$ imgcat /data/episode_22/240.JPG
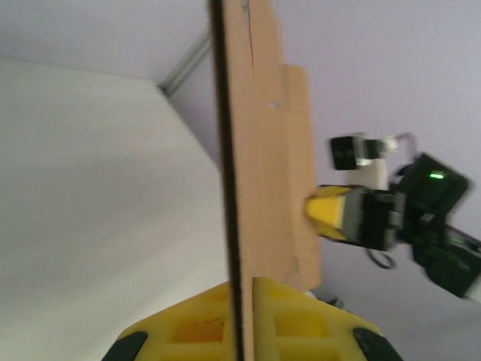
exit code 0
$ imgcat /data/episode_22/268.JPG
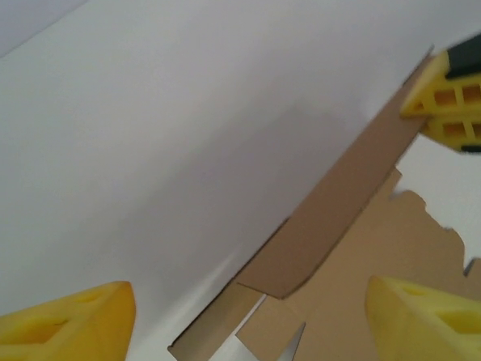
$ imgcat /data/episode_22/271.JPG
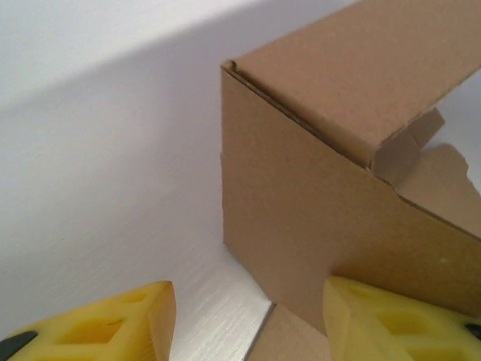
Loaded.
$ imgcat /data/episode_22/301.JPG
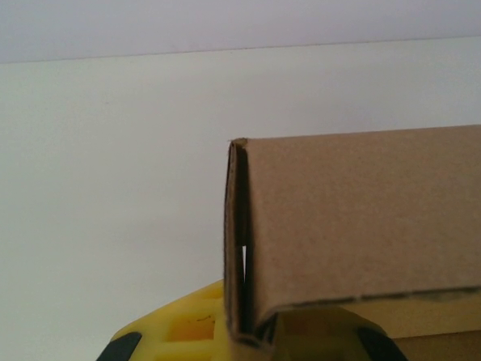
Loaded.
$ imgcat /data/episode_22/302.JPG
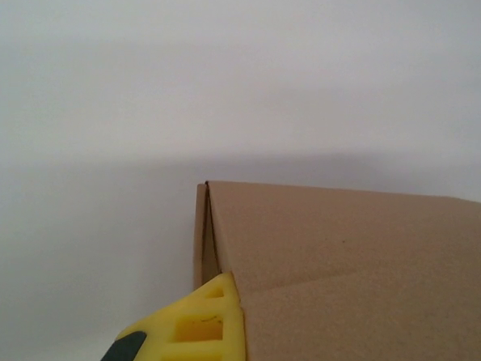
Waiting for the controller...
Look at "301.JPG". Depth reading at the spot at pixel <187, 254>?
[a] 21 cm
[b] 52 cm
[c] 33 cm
[c]
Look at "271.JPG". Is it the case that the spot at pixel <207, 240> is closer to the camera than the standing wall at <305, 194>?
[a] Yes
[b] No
[b]
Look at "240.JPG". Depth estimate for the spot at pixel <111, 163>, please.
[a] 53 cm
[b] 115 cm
[a]
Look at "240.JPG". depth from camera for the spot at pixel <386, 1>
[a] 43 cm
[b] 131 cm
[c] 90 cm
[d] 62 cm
[d]
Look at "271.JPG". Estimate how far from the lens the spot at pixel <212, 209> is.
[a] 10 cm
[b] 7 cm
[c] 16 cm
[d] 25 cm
[c]
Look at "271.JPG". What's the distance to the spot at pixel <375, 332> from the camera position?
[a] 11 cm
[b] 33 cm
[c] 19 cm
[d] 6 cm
[d]
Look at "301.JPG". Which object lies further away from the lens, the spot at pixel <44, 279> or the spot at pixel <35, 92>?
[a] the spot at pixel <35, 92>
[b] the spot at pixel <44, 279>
[a]
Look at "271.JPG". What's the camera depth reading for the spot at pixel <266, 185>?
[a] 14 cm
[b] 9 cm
[b]
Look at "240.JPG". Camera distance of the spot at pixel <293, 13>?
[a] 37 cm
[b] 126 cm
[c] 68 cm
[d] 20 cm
[c]
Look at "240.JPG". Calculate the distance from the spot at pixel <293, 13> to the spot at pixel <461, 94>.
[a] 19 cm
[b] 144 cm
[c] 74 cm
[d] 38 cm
[d]
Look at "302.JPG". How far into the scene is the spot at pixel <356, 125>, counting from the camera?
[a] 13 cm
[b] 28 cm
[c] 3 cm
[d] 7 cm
[b]
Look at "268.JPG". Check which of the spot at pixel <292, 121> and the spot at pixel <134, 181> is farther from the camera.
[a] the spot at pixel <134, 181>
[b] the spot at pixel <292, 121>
[b]
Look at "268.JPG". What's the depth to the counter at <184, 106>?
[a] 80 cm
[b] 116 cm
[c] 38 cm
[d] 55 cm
[c]
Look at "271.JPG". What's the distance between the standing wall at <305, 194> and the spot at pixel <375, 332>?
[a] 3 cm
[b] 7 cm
[a]
